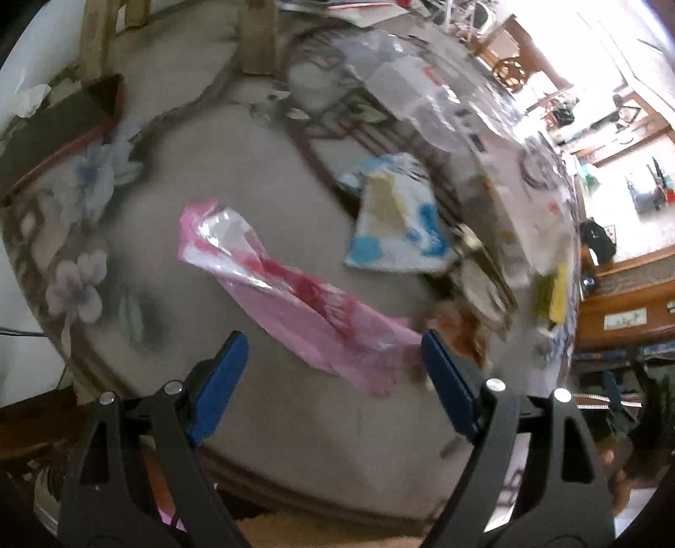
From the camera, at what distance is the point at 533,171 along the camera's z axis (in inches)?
6.19

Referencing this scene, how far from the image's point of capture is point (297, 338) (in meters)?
0.14

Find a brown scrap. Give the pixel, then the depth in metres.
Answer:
(460, 328), 0.166 metres

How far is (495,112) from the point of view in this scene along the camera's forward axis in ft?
1.12

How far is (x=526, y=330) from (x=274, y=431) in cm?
28.7

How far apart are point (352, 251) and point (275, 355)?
0.09 m

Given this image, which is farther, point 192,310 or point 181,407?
point 192,310

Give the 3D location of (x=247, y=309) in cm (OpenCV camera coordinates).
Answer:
(-4.8, 2.4, 13.5)

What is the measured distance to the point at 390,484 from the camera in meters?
0.15

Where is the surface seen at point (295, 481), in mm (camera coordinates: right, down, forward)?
(-27, 146, 129)

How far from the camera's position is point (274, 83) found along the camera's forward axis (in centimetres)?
18.6

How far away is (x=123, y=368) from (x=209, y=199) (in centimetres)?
12.2

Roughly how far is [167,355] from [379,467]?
0.17m

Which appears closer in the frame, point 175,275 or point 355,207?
point 175,275

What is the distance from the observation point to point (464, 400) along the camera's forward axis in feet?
0.22

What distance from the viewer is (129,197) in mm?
129

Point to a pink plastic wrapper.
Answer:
[295, 290]

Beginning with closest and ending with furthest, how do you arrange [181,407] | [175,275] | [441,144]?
[181,407], [175,275], [441,144]

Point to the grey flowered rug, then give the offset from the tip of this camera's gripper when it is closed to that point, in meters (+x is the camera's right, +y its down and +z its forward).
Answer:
(177, 139), offset (-0.114, -0.126, 0.017)

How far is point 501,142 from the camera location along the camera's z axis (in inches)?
6.46
